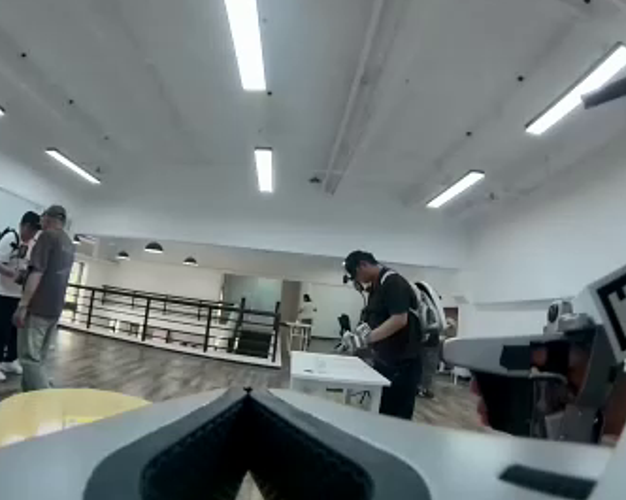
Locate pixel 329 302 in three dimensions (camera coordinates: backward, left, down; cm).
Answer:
(-649.7, -37.8, 119.0)

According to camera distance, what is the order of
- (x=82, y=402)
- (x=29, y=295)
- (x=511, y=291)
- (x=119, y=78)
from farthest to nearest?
(x=511, y=291), (x=119, y=78), (x=29, y=295), (x=82, y=402)

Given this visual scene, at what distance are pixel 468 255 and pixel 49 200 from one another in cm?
838.9

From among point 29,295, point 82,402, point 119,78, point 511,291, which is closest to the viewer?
point 82,402

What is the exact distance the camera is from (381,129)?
12.718 ft

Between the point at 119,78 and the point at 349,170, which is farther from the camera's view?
the point at 349,170

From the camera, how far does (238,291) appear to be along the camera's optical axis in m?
5.918

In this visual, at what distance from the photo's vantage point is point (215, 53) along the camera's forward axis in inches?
104.94

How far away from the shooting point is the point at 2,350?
168.9 centimetres

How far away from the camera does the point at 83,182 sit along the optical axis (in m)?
4.842

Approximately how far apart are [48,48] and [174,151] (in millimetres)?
2758

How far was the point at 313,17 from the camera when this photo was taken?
7.525ft

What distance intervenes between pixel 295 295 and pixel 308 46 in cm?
471.9

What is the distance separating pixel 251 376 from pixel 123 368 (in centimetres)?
187.6

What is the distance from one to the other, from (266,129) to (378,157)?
1823mm

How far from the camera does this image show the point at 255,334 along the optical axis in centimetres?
543.6

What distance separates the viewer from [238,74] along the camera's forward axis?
299.8 centimetres

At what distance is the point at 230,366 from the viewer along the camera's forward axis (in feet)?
14.296

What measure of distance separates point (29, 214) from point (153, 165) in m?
3.628

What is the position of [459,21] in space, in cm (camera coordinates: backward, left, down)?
(-217.3, -142.7, -203.3)

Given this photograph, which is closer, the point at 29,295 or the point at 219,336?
the point at 29,295

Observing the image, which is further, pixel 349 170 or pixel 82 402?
pixel 349 170

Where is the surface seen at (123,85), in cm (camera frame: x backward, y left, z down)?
(-293.3, 238.9, -223.4)
